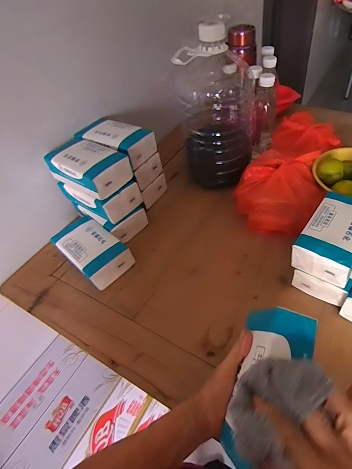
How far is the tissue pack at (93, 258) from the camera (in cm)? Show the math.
Endpoints: (69, 223), (121, 275)
Physical size ≈ 15.2 cm
Size in pixels = √((121 − 69)² + (275 − 223)²) = 74 px
Focal length ≈ 280 px
Distance = focal length × physical size ÷ size in pixels = 280 × 15.2 ÷ 74 = 57.5 cm
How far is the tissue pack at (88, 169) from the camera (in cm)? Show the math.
Endpoints: (55, 149), (125, 184)
Physical size ≈ 16.1 cm
Size in pixels = √((125 − 55)² + (184 − 149)²) = 78 px
Distance = focal length × physical size ÷ size in pixels = 280 × 16.1 ÷ 78 = 57.8 cm
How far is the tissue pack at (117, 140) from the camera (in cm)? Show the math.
Endpoints: (74, 135), (156, 151)
Physical size ≈ 18.9 cm
Size in pixels = √((156 − 74)² + (151 − 135)²) = 84 px
Distance = focal length × physical size ÷ size in pixels = 280 × 18.9 ÷ 84 = 63.0 cm
